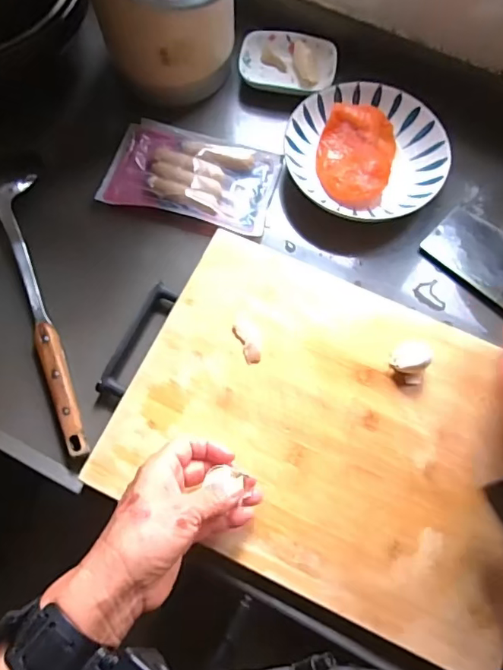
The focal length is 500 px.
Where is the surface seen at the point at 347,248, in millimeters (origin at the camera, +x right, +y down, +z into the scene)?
(106, -96, 549)

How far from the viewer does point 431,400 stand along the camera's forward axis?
1.534 ft

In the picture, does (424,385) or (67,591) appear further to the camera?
(424,385)

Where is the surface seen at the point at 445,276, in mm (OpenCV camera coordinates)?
(208, -63, 535)

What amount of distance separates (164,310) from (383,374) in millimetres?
227

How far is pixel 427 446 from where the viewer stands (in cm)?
45.3

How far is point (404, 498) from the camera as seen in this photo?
43.4 cm

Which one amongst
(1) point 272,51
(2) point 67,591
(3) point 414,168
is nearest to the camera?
(2) point 67,591

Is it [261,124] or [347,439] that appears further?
[261,124]

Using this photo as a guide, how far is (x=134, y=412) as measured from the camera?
0.46m

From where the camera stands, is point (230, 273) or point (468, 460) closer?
point (468, 460)

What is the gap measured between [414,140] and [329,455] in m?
0.37

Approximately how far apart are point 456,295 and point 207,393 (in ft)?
0.93

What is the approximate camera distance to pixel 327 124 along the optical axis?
1.859ft

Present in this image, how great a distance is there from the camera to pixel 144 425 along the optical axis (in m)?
0.45

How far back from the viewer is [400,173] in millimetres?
561

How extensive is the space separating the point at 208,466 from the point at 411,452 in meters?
0.19

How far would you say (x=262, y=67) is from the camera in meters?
0.61

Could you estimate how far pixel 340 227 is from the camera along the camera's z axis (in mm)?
546

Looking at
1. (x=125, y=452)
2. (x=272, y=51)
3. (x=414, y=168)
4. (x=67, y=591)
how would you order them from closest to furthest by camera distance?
1. (x=67, y=591)
2. (x=125, y=452)
3. (x=414, y=168)
4. (x=272, y=51)

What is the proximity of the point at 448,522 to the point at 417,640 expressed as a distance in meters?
0.10

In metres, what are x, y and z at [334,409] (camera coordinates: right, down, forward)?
(0.077, 0.069, 0.461)

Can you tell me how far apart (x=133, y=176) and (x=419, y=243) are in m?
0.32
